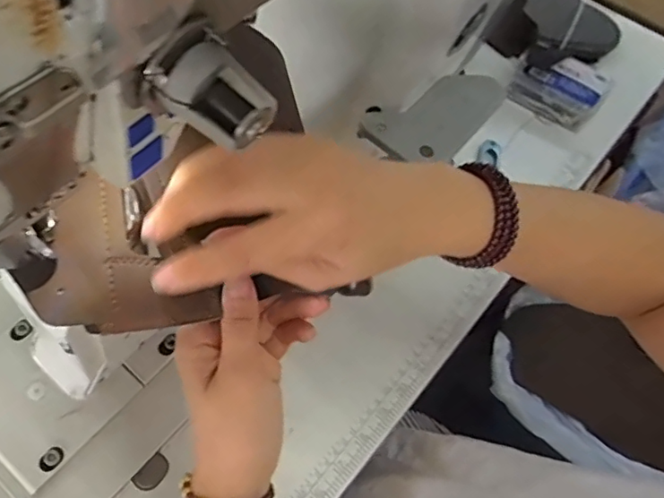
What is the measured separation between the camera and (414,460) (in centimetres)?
46.0

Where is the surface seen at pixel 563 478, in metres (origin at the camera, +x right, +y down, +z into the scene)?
(0.131, 0.133, 0.344)

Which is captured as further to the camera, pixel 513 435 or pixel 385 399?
pixel 513 435

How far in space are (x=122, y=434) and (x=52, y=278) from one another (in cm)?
18.8

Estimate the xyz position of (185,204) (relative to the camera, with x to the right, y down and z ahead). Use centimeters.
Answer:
(-6.0, -1.8, 22.2)

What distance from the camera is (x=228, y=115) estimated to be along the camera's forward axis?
0.147m

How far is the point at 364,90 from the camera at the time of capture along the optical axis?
434 millimetres

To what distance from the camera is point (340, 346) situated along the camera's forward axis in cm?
44.5

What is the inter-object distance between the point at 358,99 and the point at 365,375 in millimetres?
213

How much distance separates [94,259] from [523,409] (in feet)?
1.676

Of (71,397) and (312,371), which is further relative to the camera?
(312,371)

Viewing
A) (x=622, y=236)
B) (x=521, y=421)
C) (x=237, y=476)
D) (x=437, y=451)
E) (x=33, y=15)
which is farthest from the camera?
(x=521, y=421)

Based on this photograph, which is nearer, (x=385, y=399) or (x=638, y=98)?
(x=385, y=399)

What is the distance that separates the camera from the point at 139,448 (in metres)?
0.381

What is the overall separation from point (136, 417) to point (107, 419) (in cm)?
2.0

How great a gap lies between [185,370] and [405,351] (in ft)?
0.737

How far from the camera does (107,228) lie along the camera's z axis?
0.250 metres

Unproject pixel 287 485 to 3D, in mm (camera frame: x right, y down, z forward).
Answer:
(-33, 167, 391)

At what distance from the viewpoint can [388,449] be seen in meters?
0.494

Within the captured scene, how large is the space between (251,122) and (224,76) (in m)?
0.013

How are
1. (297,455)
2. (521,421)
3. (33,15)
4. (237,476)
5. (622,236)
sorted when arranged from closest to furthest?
(33,15) → (237,476) → (622,236) → (297,455) → (521,421)

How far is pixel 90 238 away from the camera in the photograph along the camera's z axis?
0.246 meters

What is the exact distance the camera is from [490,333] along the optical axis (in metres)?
0.647
